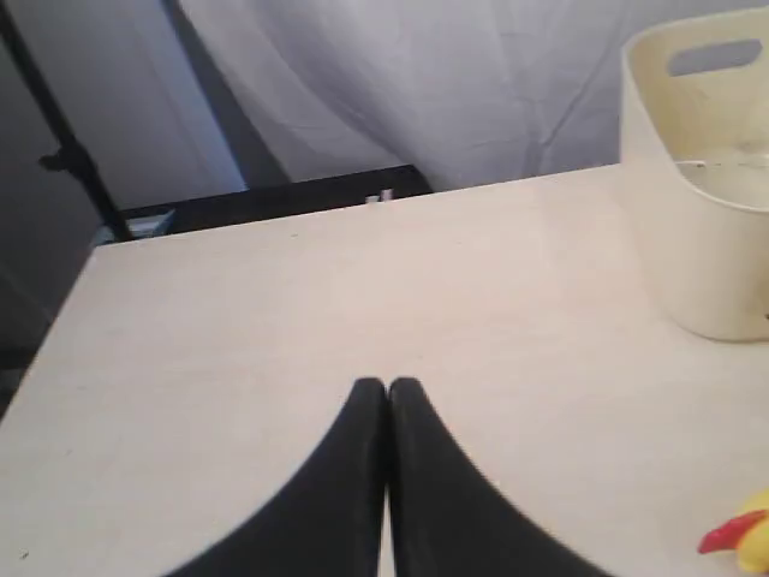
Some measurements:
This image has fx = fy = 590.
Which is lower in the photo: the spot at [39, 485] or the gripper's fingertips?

the spot at [39, 485]

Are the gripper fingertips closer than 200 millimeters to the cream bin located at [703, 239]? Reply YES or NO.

NO

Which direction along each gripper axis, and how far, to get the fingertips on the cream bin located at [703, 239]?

right 202 millimeters; down 49 millimeters; forward 260 millimeters

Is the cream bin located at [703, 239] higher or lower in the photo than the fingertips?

higher

